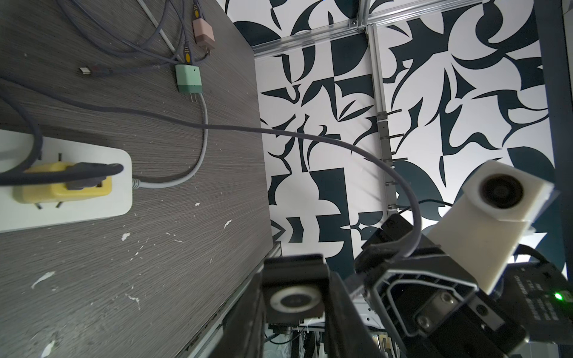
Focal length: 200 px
Q1. how wide is the green cube located at (188, 79), more than 20mm?
1: Yes 2: No
A1. 1

Q2. Tell me the distance from the viewpoint to the green cube located at (188, 79).
1: 786mm 2: 367mm
A2. 2

Q3. What's the camera depth reading for the pink cube located at (203, 32)?
1: 233mm 2: 427mm 3: 127mm
A3. 2

